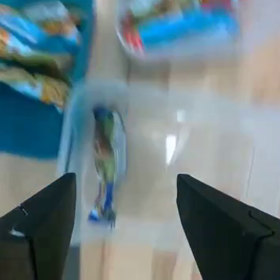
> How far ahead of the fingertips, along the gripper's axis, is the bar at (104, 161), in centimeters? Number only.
14.5
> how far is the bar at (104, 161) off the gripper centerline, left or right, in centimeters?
left 0.8
